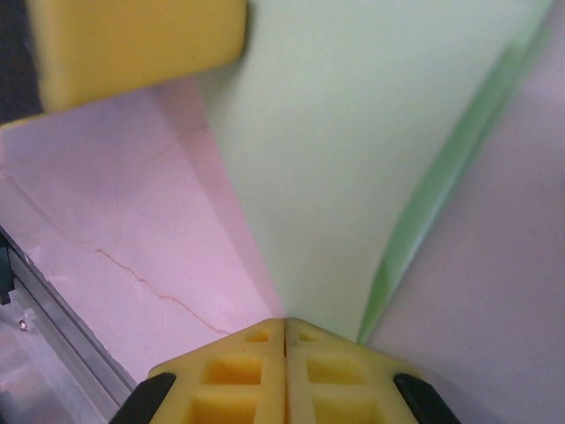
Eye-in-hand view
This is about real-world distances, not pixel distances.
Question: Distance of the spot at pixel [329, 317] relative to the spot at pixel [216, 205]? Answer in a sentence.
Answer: A string stretched from the spot at pixel [216, 205] to the spot at pixel [329, 317] would measure 1.7 inches.

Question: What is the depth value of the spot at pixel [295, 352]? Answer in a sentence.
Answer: From the viewpoint of this photo, the spot at pixel [295, 352] is 2.8 inches away.

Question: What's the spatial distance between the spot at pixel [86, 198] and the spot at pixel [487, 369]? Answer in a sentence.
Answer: The segment joining the spot at pixel [86, 198] and the spot at pixel [487, 369] has a length of 6.1 inches.

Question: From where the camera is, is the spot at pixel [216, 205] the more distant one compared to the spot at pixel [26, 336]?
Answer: no

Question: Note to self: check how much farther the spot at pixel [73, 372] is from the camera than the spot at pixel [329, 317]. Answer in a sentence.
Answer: Measured from the camera, the spot at pixel [73, 372] sits behind the spot at pixel [329, 317] by 6.1 inches.

